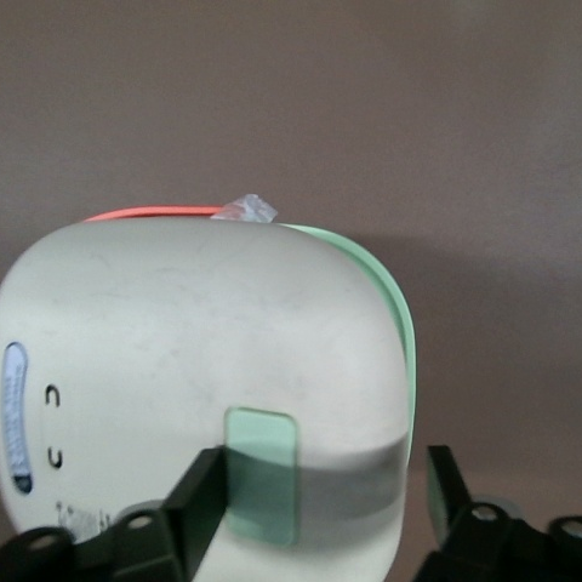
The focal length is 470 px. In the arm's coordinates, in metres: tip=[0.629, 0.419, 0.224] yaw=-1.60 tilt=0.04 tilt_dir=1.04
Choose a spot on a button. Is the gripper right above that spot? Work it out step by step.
Button: pixel (261, 474)
Spot straight below the gripper: (331, 452)
Error right in the picture ~ -0.019 m
Error up in the picture ~ 0.000 m
Picture right, in the arm's axes = (cos(yaw), sin(yaw)) = (cos(-1.60), sin(-1.60)) = (-0.029, -1.000)
Picture up, in the arm's axes = (-sin(yaw), cos(yaw)) = (1.000, -0.029)
Move = error right * picture right + error up * picture up = -0.019 * (-0.029, -1.000) + 0.000 * (1.000, -0.029) = (0.001, 0.019) m
New position = tip + move = (0.629, 0.419) + (0.001, 0.019) = (0.630, 0.438) m
Length of the move = sqrt(0.001**2 + 0.019**2) = 0.019 m
Lined up (within 0.02 m)? 0.019 < 0.02, so yes
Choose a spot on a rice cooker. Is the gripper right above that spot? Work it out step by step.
Rice cooker: pixel (199, 388)
Spot straight below the gripper: (331, 452)
Error right in the picture ~ -0.039 m
Error up in the picture ~ 0.026 m
Picture right, in the arm's axes = (cos(yaw), sin(yaw)) = (cos(-1.60), sin(-1.60)) = (-0.029, -1.000)
Picture up, in the arm's axes = (-sin(yaw), cos(yaw)) = (1.000, -0.029)
Move = error right * picture right + error up * picture up = -0.039 * (-0.029, -1.000) + 0.026 * (1.000, -0.029) = (0.027, 0.038) m
New position = tip + move = (0.629, 0.419) + (0.027, 0.038) = (0.656, 0.457) m
Length of the move = sqrt(0.027**2 + 0.038**2) = 0.047 m
Lined up (within 0.02 m)? 0.047 >= 0.02, so no
